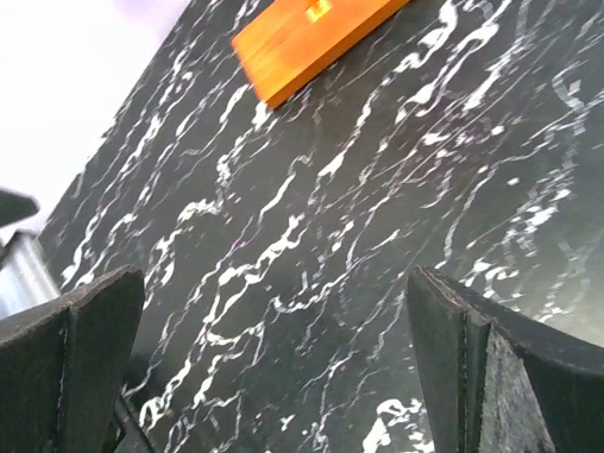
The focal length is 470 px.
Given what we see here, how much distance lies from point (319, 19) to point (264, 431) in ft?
1.390

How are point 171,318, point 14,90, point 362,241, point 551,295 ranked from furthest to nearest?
point 14,90
point 171,318
point 362,241
point 551,295

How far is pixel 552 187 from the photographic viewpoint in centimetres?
36.0

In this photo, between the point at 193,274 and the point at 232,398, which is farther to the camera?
the point at 193,274

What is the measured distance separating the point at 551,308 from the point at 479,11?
279 millimetres

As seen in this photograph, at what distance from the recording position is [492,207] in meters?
0.379

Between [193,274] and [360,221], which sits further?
[193,274]

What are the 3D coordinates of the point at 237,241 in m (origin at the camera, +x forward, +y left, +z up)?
(0.506, 0.070, -0.017)

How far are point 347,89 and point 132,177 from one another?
0.323 meters

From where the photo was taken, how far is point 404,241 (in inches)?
16.10

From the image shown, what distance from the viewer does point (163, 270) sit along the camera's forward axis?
550 millimetres

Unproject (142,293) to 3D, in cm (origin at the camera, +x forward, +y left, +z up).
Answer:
(14.8, 5.1, -2.1)

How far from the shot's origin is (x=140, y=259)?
57.7cm

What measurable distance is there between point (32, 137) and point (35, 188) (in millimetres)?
83

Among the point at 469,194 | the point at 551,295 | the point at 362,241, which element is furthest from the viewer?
the point at 362,241

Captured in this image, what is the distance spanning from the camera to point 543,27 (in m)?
0.399

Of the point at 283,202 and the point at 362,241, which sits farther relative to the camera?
the point at 283,202

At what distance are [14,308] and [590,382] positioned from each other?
791 mm

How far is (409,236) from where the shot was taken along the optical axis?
0.408 metres

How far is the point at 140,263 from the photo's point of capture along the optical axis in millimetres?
575

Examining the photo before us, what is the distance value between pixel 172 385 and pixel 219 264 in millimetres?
137

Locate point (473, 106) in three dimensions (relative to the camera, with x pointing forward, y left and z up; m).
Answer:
(0.411, -0.152, 0.106)

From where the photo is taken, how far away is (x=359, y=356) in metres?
0.401
